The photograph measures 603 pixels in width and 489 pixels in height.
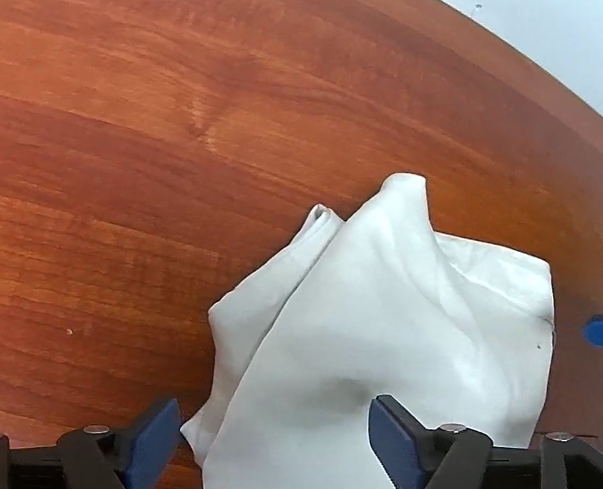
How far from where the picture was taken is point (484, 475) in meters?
0.080

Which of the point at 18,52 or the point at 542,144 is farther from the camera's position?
the point at 542,144

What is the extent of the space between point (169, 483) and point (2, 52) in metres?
0.237

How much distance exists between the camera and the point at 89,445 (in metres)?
0.086

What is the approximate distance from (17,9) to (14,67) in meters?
0.055

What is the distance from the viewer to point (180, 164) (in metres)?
0.236

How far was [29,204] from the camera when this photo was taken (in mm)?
191

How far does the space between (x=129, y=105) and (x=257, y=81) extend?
8.4 centimetres

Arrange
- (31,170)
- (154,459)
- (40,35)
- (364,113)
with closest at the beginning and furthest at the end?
1. (154,459)
2. (31,170)
3. (40,35)
4. (364,113)

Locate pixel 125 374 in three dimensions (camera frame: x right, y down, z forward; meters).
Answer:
(-0.069, 0.050, 0.180)

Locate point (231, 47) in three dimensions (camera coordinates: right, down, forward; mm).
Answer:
(-43, -127, 297)

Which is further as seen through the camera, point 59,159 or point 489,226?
point 489,226

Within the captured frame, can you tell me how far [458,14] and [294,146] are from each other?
1.169 feet

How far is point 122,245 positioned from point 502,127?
35.3 cm

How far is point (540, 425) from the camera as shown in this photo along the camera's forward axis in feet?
0.906

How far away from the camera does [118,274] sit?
0.196 meters

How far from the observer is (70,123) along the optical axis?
0.219 metres

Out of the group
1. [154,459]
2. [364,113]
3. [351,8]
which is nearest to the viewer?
[154,459]

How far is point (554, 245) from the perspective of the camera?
1.223 ft

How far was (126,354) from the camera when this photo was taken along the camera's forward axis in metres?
0.184

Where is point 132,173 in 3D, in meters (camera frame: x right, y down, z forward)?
(-0.079, -0.035, 0.222)

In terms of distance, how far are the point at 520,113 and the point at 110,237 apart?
413 mm
